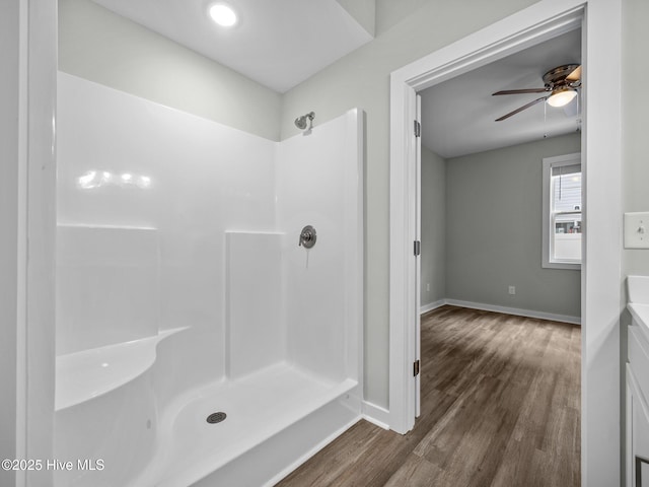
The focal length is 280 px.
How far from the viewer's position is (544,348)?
9.25 feet

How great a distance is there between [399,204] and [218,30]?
1.46 meters

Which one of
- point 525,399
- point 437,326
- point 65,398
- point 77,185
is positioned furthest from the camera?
point 437,326

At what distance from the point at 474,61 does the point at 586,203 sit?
835 mm

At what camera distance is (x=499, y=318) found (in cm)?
398

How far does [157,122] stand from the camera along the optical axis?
1.62 metres

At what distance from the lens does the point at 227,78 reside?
6.49ft

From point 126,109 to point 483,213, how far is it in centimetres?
470

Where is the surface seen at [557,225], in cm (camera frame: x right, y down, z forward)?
(328, -25, 395)

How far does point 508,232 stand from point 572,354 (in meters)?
2.09

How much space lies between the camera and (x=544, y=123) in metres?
3.47

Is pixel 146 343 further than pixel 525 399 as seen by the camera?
No

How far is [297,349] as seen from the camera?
205 cm

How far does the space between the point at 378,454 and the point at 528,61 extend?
3024 mm

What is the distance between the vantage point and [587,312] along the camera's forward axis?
1.01 metres

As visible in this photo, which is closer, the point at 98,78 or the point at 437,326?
the point at 98,78

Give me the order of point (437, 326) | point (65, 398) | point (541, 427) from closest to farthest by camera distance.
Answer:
point (65, 398) → point (541, 427) → point (437, 326)

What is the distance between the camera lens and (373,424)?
1.62 metres

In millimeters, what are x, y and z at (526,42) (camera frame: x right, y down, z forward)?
(877, -872, 1214)

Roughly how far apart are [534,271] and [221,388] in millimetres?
4352

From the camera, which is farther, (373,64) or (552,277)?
(552,277)

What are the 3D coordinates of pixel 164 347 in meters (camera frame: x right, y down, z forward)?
(-0.90, 0.59, 1.58)

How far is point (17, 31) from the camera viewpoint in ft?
1.31
